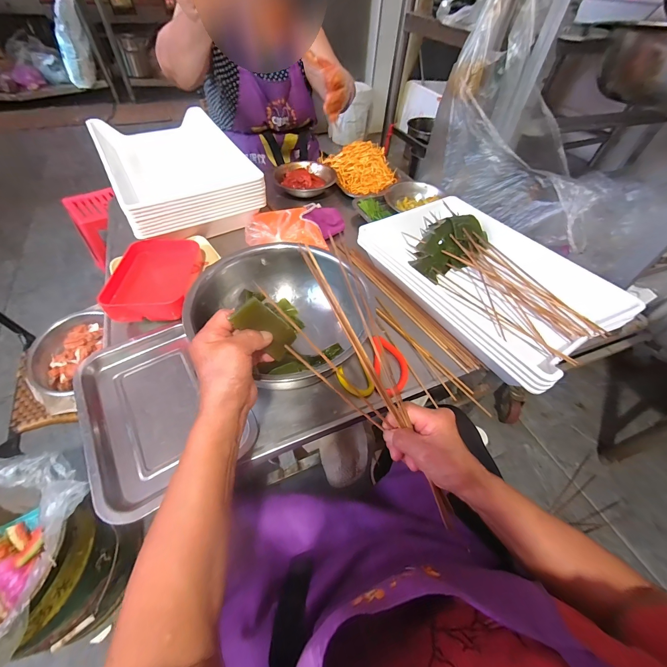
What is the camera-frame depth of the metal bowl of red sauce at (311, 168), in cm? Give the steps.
Edges: (274, 179), (337, 179)
Actual span across the view: about 16.6 cm
Apparent span = 337 - 274 = 63 px
Focal length: about 310 px
Depth = focal length * actual span / apparent span = 310 * 16.6 / 63 = 81.7 cm
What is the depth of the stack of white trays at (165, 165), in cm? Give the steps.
Edges: (106, 173), (263, 174)
Actual span across the view: about 34.9 cm
Apparent span = sqrt((263 - 106)^2 + (174 - 173)^2) = 157 px
Depth = focal length * actual span / apparent span = 310 * 34.9 / 157 = 68.9 cm
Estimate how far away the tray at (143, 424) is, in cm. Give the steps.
Edges: (125, 343), (154, 512)
Actual span across the view: about 23.6 cm
Apparent span = sqrt((154 - 125)^2 + (512 - 343)^2) = 171 px
Depth = focal length * actual span / apparent span = 310 * 23.6 / 171 = 42.8 cm
